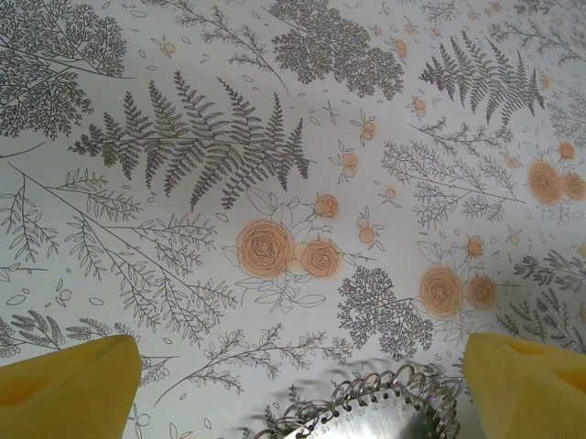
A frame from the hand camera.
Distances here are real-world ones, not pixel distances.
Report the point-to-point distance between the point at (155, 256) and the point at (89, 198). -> Best guess: 5.4cm.
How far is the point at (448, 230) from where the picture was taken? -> It's 30.0cm away.
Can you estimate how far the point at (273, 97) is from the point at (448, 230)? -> I get 18.1cm.
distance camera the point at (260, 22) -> It's about 28.6cm away.
